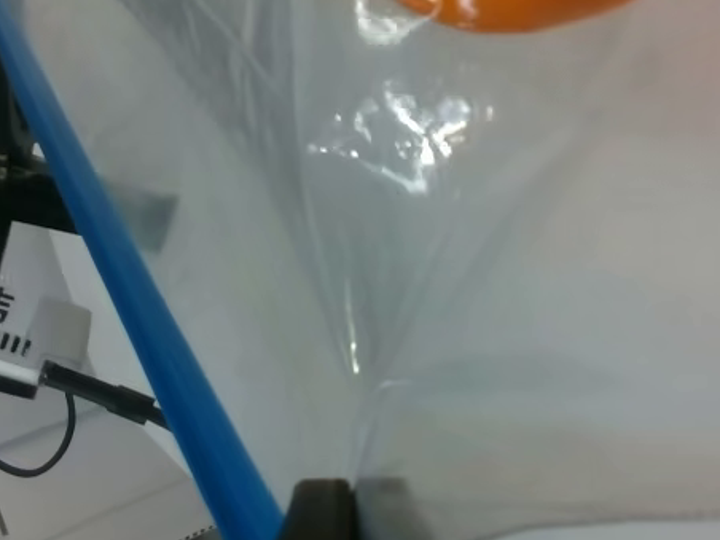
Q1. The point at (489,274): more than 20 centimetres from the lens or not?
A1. yes

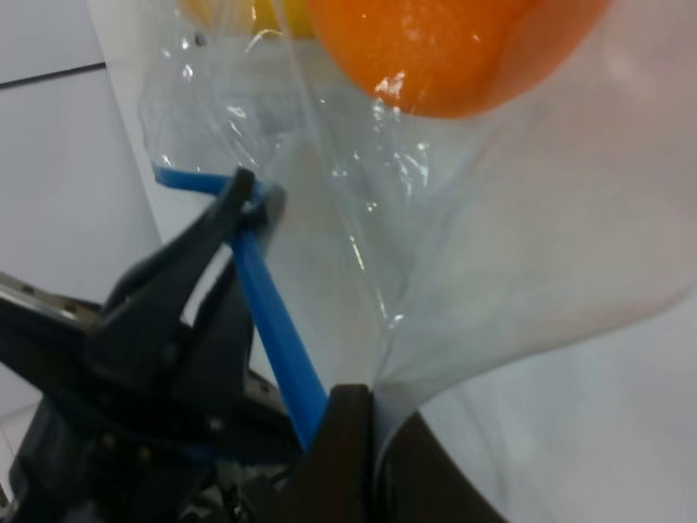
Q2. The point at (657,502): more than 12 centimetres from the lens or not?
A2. yes

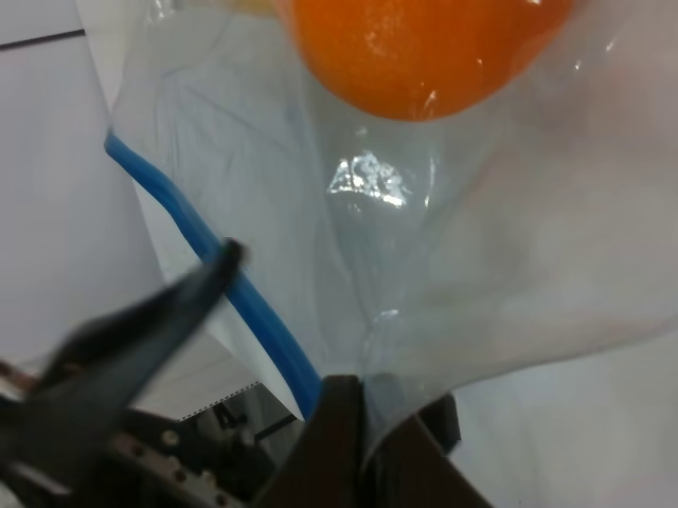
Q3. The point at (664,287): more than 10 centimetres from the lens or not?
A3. yes

